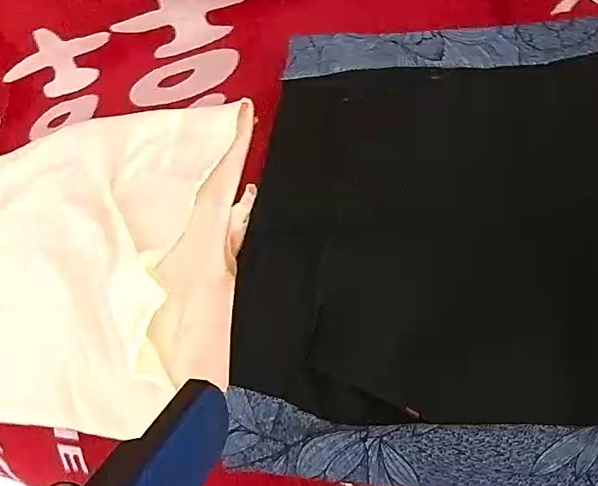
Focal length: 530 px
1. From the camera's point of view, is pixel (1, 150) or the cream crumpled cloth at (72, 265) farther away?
pixel (1, 150)
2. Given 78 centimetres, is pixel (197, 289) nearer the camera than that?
Yes.
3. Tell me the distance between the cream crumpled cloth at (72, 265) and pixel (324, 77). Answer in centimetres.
30.0
